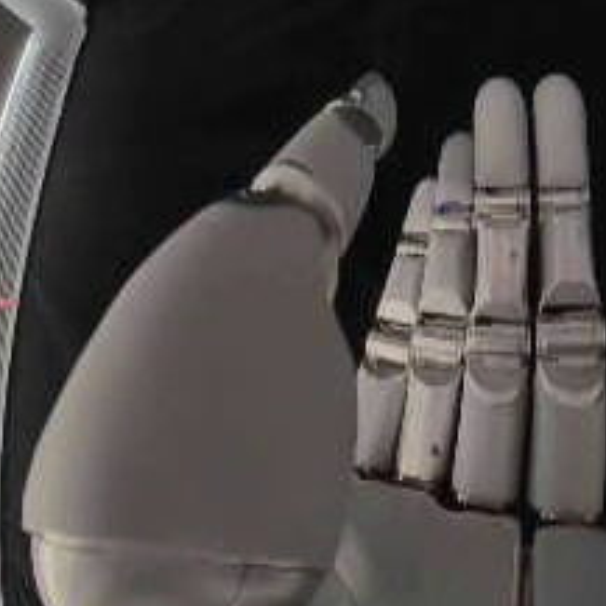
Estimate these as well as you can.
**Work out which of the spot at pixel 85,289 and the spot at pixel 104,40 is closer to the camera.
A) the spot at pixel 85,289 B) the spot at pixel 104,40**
A)

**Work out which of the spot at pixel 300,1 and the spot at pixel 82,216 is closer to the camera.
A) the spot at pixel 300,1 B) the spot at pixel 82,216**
A)

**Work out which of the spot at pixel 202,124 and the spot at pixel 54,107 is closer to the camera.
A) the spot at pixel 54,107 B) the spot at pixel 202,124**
B)

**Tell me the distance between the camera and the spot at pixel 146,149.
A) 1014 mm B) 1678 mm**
A)

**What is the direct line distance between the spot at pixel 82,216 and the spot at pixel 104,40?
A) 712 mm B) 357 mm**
A)

